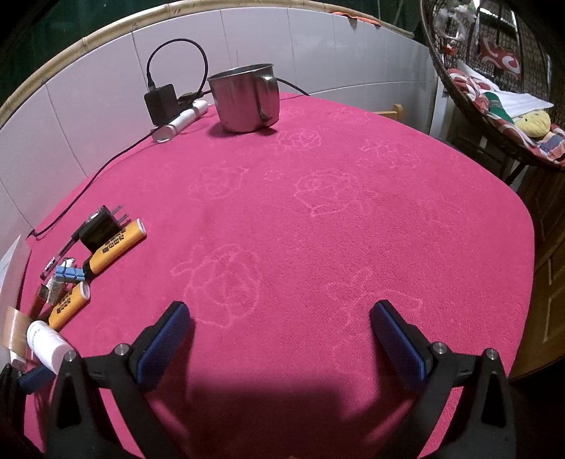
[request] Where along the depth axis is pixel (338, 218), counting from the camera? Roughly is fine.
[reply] 15 cm
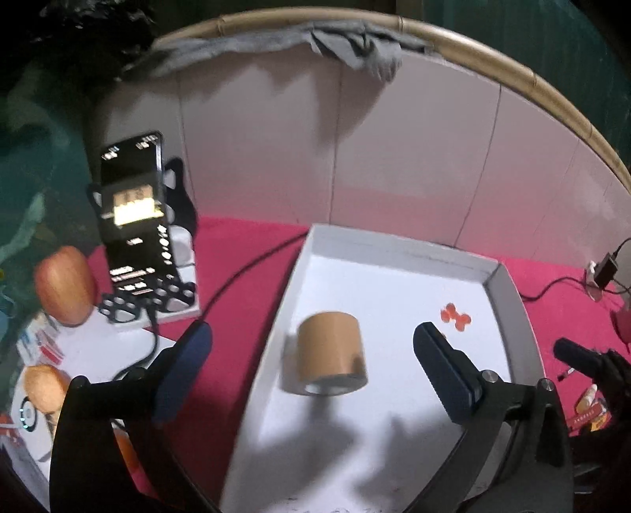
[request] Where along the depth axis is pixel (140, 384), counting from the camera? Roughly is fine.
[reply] 6 cm
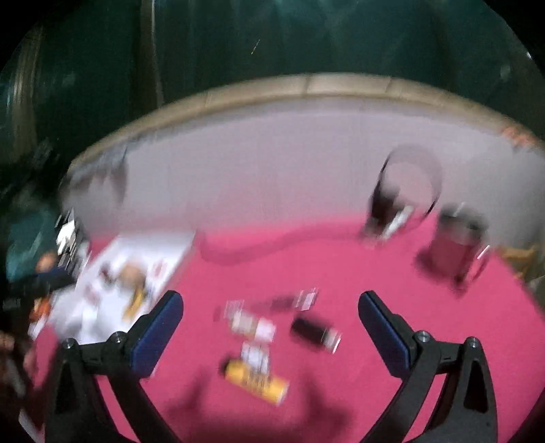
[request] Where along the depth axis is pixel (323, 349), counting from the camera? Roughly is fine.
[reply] 21 cm
